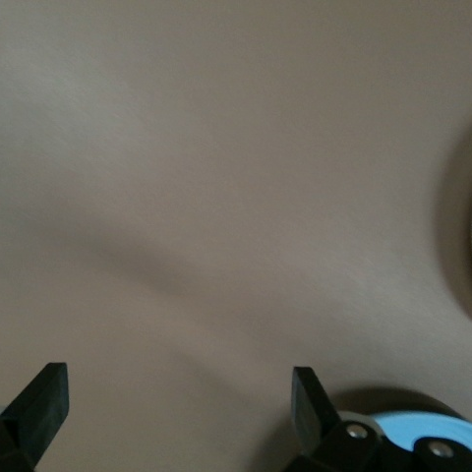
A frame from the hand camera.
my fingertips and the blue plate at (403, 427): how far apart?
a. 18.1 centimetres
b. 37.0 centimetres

a.

